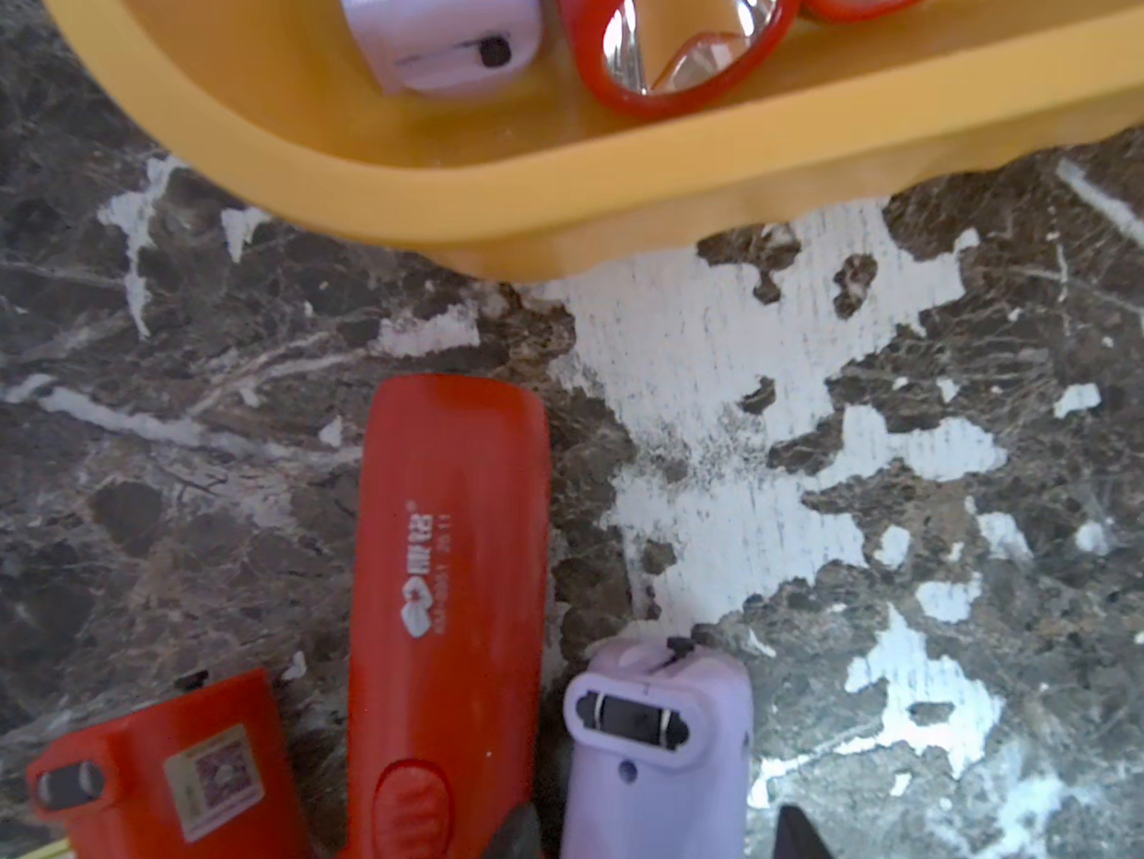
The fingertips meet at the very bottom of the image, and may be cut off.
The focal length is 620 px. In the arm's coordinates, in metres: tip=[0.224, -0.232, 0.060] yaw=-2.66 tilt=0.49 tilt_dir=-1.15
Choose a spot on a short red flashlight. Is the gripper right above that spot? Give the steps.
Short red flashlight: at (183, 824)
Spot straight below the gripper: (653, 788)
Offset right in the image: about -0.086 m
Offset up in the image: about -0.006 m
Image right, in the arm's axes = (cos(yaw), sin(yaw)) = (cos(-2.66), sin(-2.66)) = (-0.886, -0.463)
Image up, in the arm's axes = (-sin(yaw), cos(yaw)) = (0.463, -0.886)
Move = offset right * image right + offset up * image up = -0.086 * (-0.886, -0.463) + (-0.006) * (0.463, -0.886) = (0.073, 0.045) m
New position = tip + move = (0.224, -0.232) + (0.073, 0.045) = (0.297, -0.187) m
Length of the move = sqrt(0.073^2 + 0.045^2) = 0.086 m
Lined up (within 0.02 m)? 0.086 >= 0.02, so no
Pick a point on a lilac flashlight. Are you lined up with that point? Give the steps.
Lilac flashlight: at (655, 731)
Spot straight below the gripper: (653, 788)
Offset right in the image: about 0.000 m
Offset up in the image: about 0.011 m
Image right, in the arm's axes = (cos(yaw), sin(yaw)) = (cos(-2.66), sin(-2.66)) = (-0.886, -0.463)
Image up, in the arm's axes = (-sin(yaw), cos(yaw)) = (0.463, -0.886)
Move = offset right * image right + offset up * image up = 0.000 * (-0.886, -0.463) + 0.011 * (0.463, -0.886) = (0.005, -0.010) m
New position = tip + move = (0.224, -0.232) + (0.005, -0.010) = (0.229, -0.242) m
Length of the move = sqrt(0.005^2 + (-0.010)^2) = 0.011 m
Lined up (within 0.02 m)? 0.011 < 0.02, so yes
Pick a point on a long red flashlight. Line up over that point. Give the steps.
Long red flashlight: at (450, 547)
Spot straight below the gripper: (653, 788)
Offset right in the image: about -0.035 m
Offset up in the image: about 0.041 m
Image right, in the arm's axes = (cos(yaw), sin(yaw)) = (cos(-2.66), sin(-2.66)) = (-0.886, -0.463)
Image up, in the arm's axes = (-sin(yaw), cos(yaw)) = (0.463, -0.886)
Move = offset right * image right + offset up * image up = -0.035 * (-0.886, -0.463) + 0.041 * (0.463, -0.886) = (0.050, -0.020) m
New position = tip + move = (0.224, -0.232) + (0.050, -0.020) = (0.274, -0.252) m
Length of the move = sqrt(0.050^2 + (-0.020)^2) = 0.054 m
Lined up before moving (within 0.02 m)? 0.054 >= 0.02, so no
